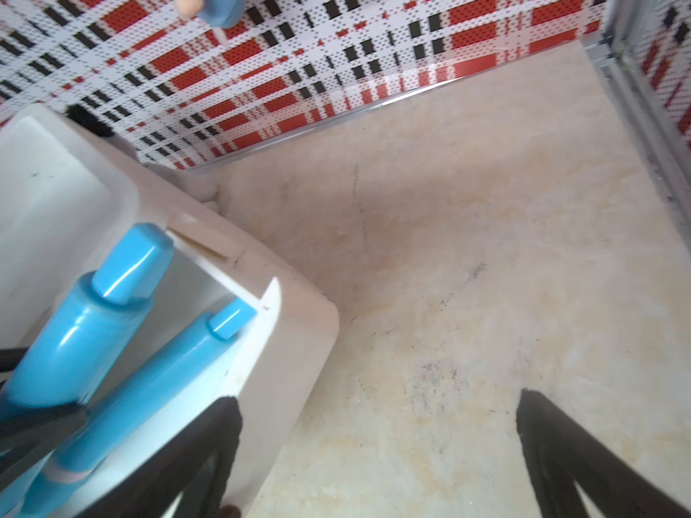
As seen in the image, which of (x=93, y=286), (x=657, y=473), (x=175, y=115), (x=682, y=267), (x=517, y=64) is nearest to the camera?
(x=93, y=286)

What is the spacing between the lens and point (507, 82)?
42.2 cm

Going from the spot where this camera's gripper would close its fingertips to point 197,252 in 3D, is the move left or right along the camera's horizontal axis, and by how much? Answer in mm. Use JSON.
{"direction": "left", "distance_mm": 107}

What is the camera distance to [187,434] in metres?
0.08

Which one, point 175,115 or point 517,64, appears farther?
point 175,115

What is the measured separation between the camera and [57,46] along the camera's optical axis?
0.50 m

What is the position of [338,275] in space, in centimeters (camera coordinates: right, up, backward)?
(-0.7, -2.2, -42.4)

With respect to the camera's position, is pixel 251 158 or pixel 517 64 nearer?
pixel 517 64

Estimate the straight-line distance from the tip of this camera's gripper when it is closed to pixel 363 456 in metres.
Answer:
0.28

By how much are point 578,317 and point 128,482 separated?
361mm

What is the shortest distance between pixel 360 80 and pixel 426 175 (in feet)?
0.78

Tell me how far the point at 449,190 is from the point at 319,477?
0.37m

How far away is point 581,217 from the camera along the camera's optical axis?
31.3cm

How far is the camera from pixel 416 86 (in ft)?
1.73

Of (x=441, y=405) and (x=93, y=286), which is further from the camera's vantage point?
(x=441, y=405)

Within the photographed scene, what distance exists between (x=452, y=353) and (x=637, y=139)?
0.34 m

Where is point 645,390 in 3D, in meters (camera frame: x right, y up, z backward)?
(0.277, -0.113, -0.240)

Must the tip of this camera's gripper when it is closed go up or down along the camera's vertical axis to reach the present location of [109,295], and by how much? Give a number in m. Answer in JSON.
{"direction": "up", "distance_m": 0.033}

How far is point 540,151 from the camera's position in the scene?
362mm

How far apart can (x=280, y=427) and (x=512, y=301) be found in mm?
267

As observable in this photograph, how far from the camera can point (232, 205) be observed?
587 millimetres

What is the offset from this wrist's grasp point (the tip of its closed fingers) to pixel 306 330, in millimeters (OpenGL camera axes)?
(-34, 8, -91)

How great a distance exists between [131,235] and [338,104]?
50.8 centimetres

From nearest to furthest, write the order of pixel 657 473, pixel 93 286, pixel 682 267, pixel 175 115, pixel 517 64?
1. pixel 93 286
2. pixel 657 473
3. pixel 682 267
4. pixel 517 64
5. pixel 175 115

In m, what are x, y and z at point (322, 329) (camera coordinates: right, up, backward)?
(-0.014, -0.044, -0.201)

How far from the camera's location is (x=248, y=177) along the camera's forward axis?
0.60 meters

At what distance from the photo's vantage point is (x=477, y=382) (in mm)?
301
